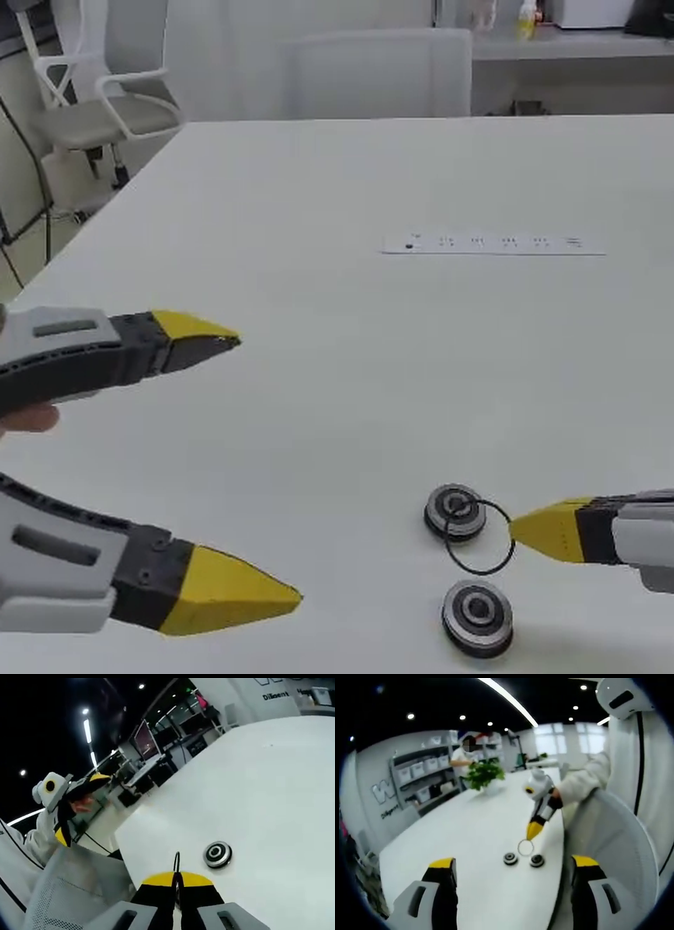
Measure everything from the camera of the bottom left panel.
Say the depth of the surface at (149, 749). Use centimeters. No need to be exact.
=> 79
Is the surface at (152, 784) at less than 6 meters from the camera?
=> yes
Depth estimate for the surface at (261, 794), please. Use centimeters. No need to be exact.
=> 22
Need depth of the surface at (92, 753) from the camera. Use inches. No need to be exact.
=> 156
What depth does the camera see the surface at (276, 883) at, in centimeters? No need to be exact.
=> 9
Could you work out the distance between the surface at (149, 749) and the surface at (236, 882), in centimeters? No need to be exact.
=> 83
